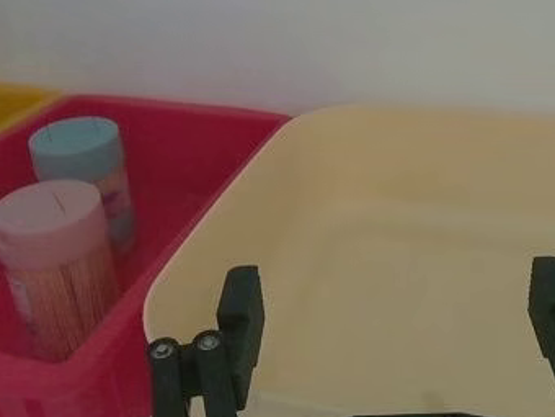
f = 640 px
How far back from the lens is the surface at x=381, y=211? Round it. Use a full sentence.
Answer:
The camera is separated from the surface at x=381, y=211 by 43 cm.
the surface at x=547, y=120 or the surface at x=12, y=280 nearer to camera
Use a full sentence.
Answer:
Between the surface at x=12, y=280 and the surface at x=547, y=120, the nearer to the camera turns out to be the surface at x=12, y=280.
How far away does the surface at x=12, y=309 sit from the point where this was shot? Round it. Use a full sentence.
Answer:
The surface at x=12, y=309 is at a depth of 38 cm.
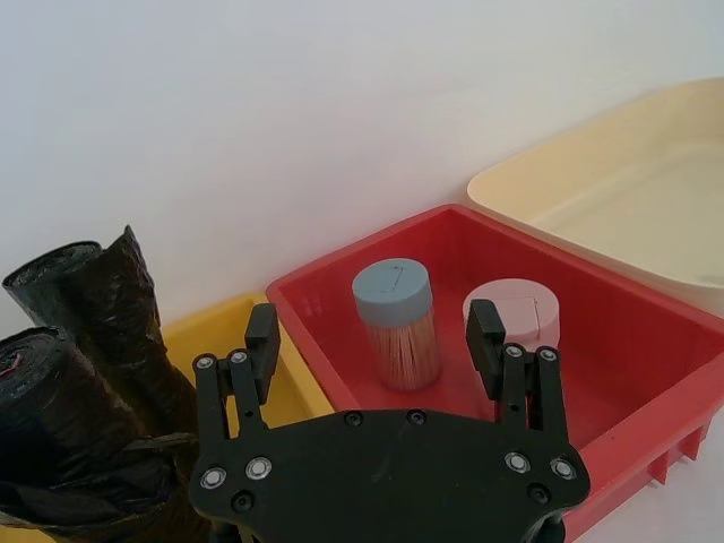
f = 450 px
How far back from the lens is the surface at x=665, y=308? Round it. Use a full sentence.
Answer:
The camera is separated from the surface at x=665, y=308 by 24 cm.
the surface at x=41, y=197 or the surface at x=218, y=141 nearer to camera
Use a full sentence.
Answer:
Between the surface at x=218, y=141 and the surface at x=41, y=197, the nearer to the camera turns out to be the surface at x=41, y=197.
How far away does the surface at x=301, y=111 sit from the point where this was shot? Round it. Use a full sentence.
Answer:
The surface at x=301, y=111 is at a depth of 33 cm.
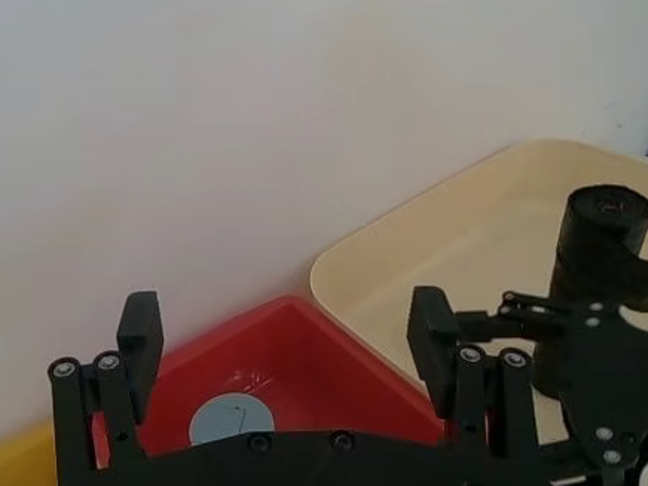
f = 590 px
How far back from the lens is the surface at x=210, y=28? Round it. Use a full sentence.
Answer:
The camera is separated from the surface at x=210, y=28 by 34 cm.
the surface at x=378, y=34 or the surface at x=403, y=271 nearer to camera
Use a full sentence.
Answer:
Between the surface at x=403, y=271 and the surface at x=378, y=34, the nearer to the camera turns out to be the surface at x=378, y=34.
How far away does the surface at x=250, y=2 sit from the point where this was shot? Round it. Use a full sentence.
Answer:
The surface at x=250, y=2 is at a depth of 35 cm.
